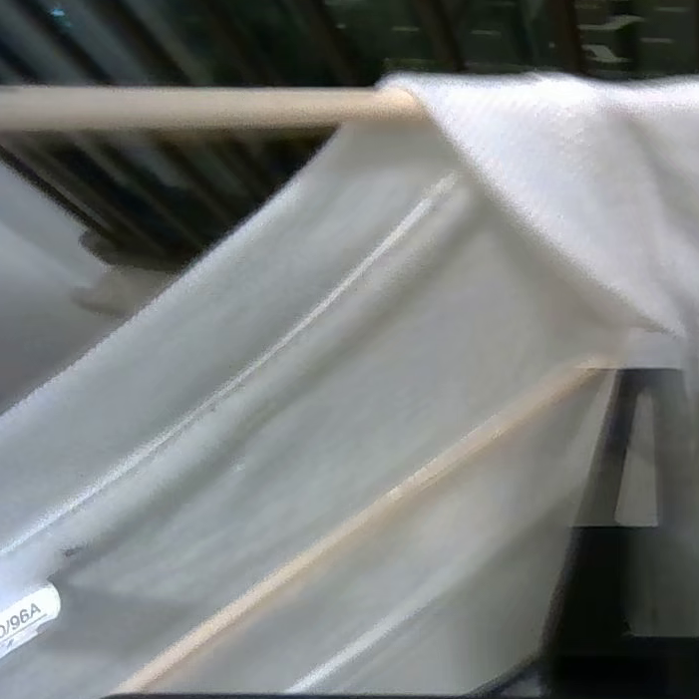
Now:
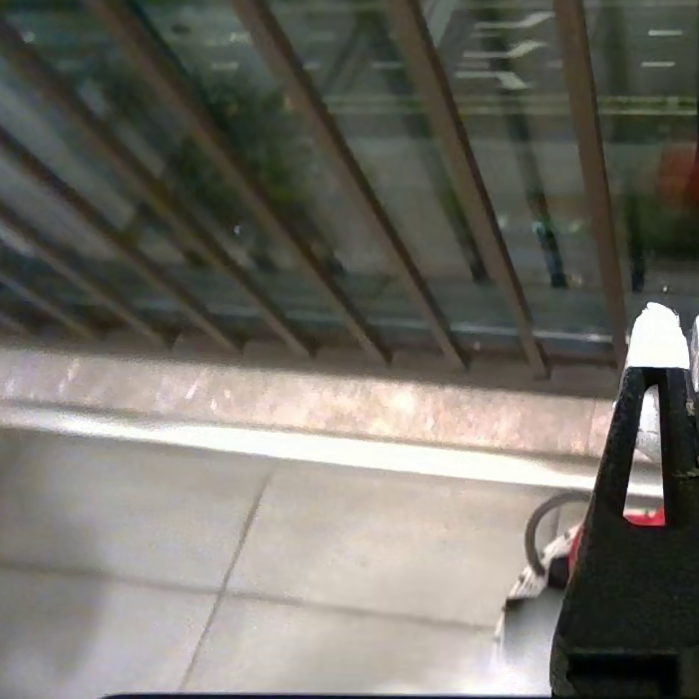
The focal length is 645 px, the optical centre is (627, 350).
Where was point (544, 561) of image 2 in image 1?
hidden
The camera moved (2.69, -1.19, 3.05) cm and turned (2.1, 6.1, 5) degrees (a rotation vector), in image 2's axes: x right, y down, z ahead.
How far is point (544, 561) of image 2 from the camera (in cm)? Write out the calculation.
In image 1: hidden, so can't triangulate
Depth ≈ 88.8 cm
